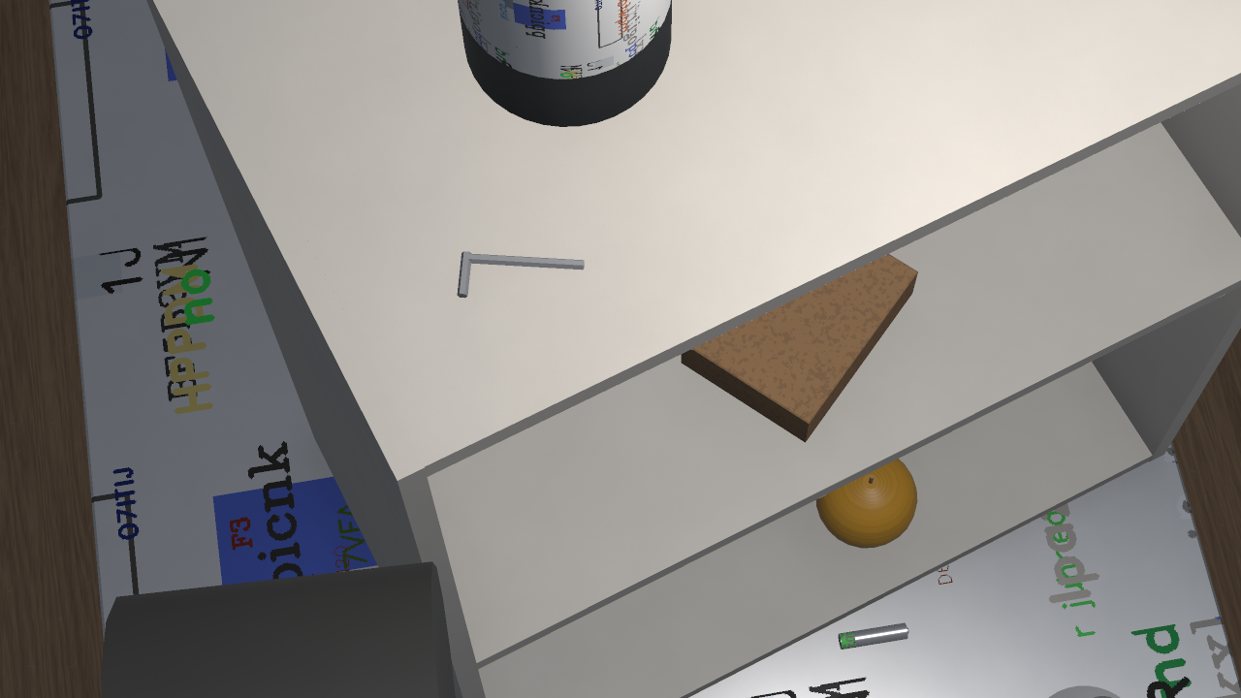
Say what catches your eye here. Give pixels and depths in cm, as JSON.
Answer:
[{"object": "battery", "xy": [873, 636], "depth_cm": 146.4}]

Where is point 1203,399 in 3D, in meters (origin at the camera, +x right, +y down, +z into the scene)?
(0.619, 0.054, 2.411)

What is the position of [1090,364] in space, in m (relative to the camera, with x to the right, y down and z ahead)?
(0.317, 0.011, 1.534)

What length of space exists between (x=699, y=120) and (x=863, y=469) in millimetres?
312

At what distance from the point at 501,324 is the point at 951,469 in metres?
0.659

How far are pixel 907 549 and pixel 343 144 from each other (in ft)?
2.157

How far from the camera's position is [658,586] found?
1477 mm

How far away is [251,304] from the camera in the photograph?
1.571m

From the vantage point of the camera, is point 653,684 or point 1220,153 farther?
point 653,684

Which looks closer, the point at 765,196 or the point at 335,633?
the point at 335,633

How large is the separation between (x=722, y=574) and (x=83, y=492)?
3.617 feet

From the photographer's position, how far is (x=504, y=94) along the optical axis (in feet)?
3.069

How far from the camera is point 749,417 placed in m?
1.208

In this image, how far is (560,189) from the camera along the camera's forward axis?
3.062 feet

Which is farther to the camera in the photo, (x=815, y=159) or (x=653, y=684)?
(x=653, y=684)

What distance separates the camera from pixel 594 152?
3.083 feet

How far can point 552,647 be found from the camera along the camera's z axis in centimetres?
146.2

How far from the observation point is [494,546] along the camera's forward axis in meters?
1.181
